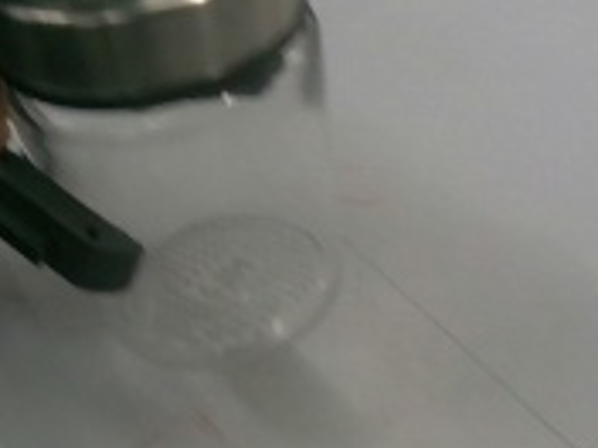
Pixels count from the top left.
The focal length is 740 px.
How far into the scene is point (x=11, y=432), counting from the camera, in millimeters? A rough figure will do. Number only.

261

Give me the range from the camera to point (x=331, y=361). I need it in millimeters. A rough figure will do. Number only.

272

Need to know the nearer one: point (x=338, y=100) or point (x=531, y=446).

point (x=531, y=446)

